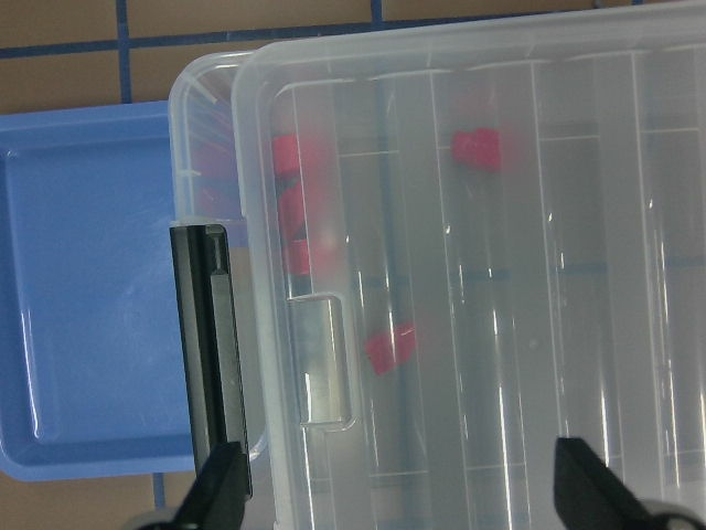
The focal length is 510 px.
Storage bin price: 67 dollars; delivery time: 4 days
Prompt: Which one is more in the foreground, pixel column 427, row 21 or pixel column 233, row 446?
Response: pixel column 233, row 446

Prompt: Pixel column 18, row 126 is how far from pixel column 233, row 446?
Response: 44.2 centimetres

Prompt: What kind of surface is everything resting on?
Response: Everything rests on a tan surface crossed by dark blue lines, like a tiled pattern.

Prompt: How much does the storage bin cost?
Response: The storage bin costs 67 dollars.

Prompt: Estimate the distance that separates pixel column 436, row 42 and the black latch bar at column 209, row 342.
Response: 21.2 centimetres

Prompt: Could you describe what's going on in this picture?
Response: A large see-through plastic container with a black latch fills most of the view, with several small red pieces visible through its cloudy plastic. A shallow blue tray sits to its left on a tan surface with dark blue lines. Two dark gripper fingers reach in from the bottom edge.

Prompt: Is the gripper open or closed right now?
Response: The gripper is open, with its two fingers spread well apart.

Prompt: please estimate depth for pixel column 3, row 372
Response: 46.4 centimetres

